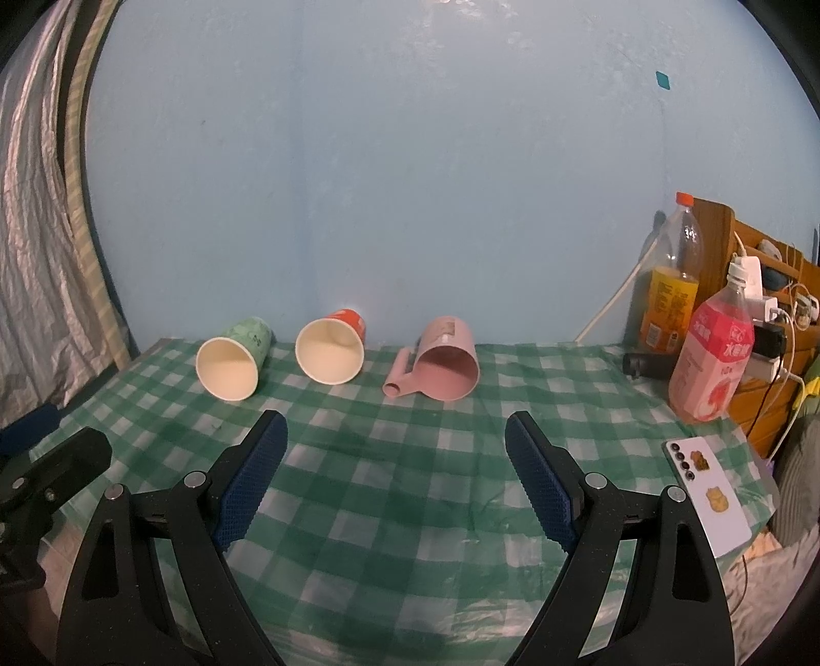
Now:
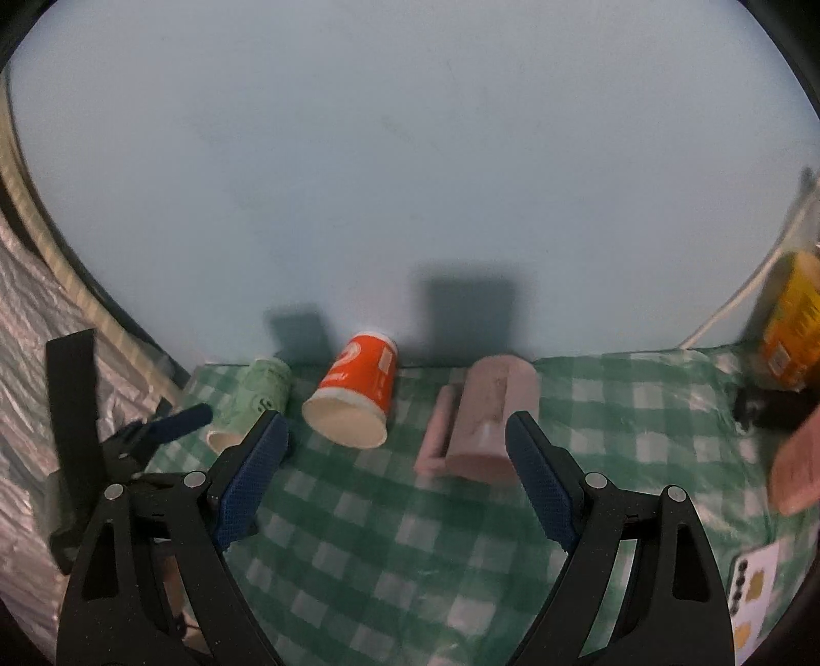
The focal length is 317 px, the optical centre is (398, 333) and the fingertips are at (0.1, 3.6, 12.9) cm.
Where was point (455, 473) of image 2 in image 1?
[416, 389]
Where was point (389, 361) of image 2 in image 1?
[362, 328]
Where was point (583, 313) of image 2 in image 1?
[502, 307]
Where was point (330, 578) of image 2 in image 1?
[305, 473]
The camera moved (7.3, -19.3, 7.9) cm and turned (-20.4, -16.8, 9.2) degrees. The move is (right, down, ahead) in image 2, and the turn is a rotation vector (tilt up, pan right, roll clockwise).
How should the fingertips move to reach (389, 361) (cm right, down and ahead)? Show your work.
Same point in image 1: (362, 328)
Lens distortion: small
Without the rotation = (362, 328) rotated by (20.4, 16.8, -9.2) degrees = (447, 207)
Shift in y = 207 − 361 = -154 px
Pixels from centre = 207 − 333 = -126 px
Depth = (focal length × move down − pixels from centre × move ahead) / shift = (317 × (-19.3) − (-126) × 7.9) / (-154) = (-6118.1 − (-995.4)) / (-154) = -5122.7 / (-154) = 33.3 cm
Right of the camera = (x − centre x) × depth / focal length = (389 − 398) × 33.3 / 317 = -0.9 cm
Down from the camera = (y − centre y) × depth / focal length = (361 − 333) × 33.3 / 317 = 2.9 cm
From the fingertips = (right, down, depth) − fingertips = (-0.9, 2.9, 33.3) − (0.1, 3.6, 12.9) = (-1.0, -0.7, 20.4) cm
Between the fingers? no
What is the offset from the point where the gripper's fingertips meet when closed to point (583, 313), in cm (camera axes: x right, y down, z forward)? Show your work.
Same point in image 1: (502, 307)
Lens distortion: large, but it has little effect on this depth
Without the rotation = (502, 307) rotated by (20.4, 16.8, -9.2) degrees = (624, 137)
Shift in y = 137 − 313 = -176 px
Pixels from centre = 137 − 333 = -196 px
Depth = (focal length × move down − pixels from centre × move ahead) / shift = (317 × (-19.3) − (-196) × 7.9) / (-176) = (-6118.1 − (-1548.4)) / (-176) = -4569.7 / (-176) = 26.0 cm
Right of the camera ≈ 17.3 cm
Down from the camera ≈ -1.9 cm
From the fingertips = (right, down, depth) − fingertips = (17.3, -1.9, 26.0) − (0.1, 3.6, 12.9) = (17.2, -5.5, 13.1) cm
Between the fingers? no
